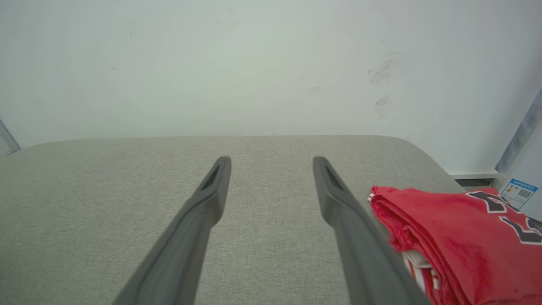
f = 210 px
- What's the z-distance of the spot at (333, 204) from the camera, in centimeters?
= 8.1
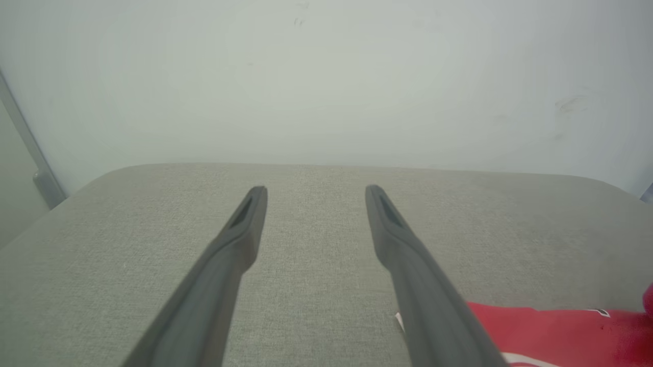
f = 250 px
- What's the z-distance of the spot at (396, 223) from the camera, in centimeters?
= 8.3
